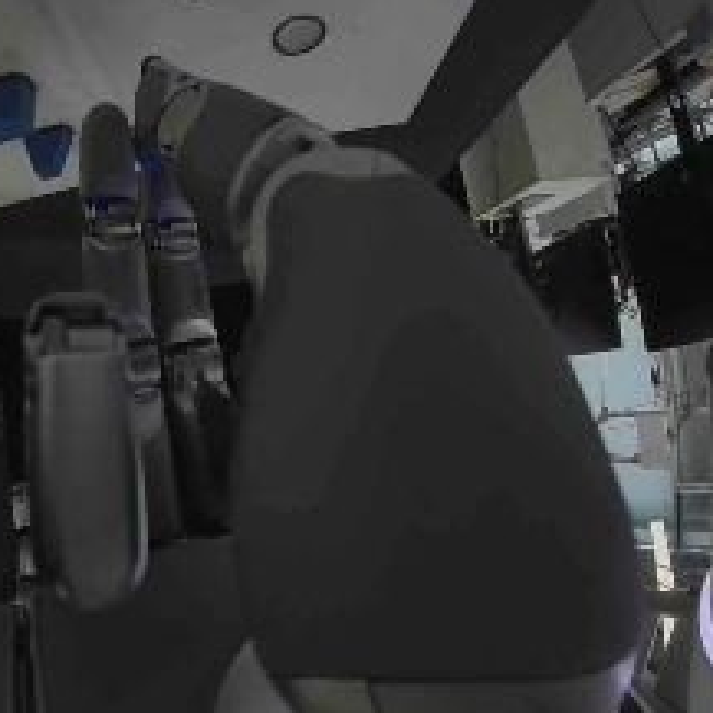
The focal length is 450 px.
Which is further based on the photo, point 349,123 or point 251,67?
point 349,123

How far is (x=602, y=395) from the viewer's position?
3.37m

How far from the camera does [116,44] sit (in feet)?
0.41

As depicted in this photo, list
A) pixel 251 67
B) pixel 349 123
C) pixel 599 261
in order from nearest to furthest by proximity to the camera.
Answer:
pixel 251 67 → pixel 349 123 → pixel 599 261

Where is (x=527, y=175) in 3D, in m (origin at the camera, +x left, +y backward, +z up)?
(-0.605, -1.443, 0.474)

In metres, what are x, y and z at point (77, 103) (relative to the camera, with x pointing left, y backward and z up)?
(0.116, -0.148, 0.085)

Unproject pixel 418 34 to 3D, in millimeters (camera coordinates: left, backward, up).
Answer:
(-34, -184, 117)

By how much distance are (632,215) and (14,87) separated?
1.30m

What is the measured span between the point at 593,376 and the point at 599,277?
222.2cm

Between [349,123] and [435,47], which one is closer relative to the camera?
[435,47]

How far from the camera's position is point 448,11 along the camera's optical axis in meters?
0.17

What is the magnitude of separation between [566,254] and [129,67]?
1.72 m

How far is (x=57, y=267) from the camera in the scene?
14.11 inches

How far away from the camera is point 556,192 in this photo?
62.66 inches

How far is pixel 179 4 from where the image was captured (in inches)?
4.68

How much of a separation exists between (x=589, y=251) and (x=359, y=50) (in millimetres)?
1572

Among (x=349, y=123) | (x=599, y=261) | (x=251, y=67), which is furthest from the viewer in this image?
(x=599, y=261)

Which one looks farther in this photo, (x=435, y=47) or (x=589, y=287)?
(x=589, y=287)

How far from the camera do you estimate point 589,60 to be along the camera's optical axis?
0.90m

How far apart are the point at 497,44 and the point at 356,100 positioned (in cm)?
8.4

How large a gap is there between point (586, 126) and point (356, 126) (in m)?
1.60

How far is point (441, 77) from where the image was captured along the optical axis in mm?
235

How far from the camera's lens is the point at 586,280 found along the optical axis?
152.4 cm
